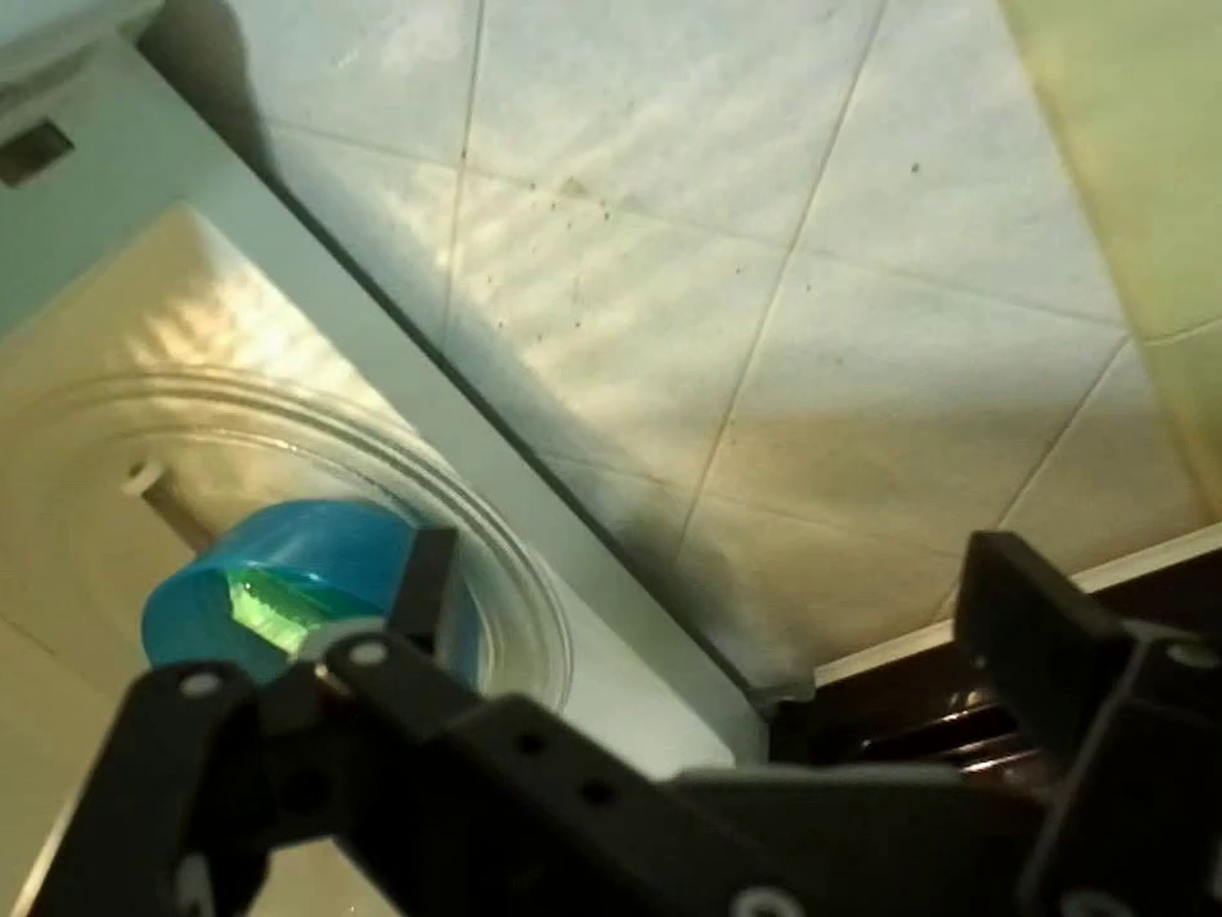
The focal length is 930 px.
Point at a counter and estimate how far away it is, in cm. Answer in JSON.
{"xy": [891, 382], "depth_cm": 31.7}
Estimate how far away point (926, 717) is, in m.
0.354
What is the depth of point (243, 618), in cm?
30.4
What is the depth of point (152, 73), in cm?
28.9
